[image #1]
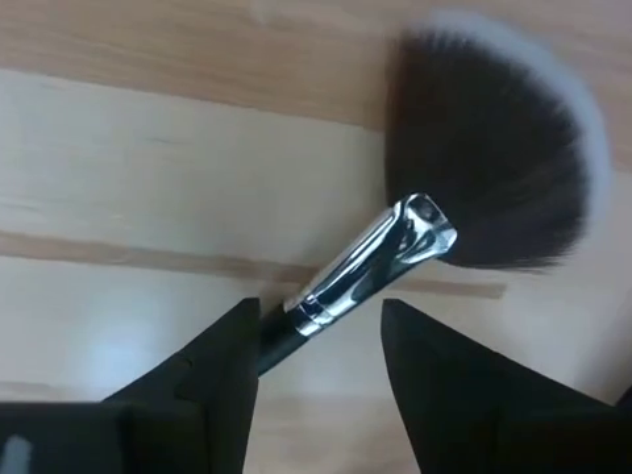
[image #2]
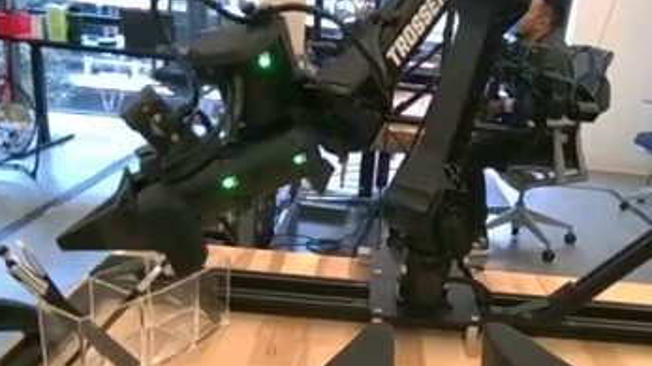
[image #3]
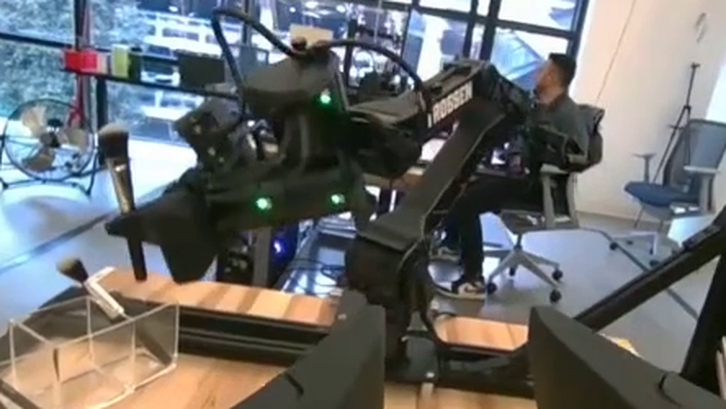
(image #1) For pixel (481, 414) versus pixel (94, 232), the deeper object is pixel (94, 232).
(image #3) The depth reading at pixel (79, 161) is 156.6 inches.
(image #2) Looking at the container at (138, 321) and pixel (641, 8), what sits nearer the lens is the container at (138, 321).
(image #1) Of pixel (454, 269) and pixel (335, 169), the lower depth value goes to pixel (335, 169).
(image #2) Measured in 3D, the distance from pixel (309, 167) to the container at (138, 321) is 8.5 inches.
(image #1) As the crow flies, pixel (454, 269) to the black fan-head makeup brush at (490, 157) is 1.3 inches.
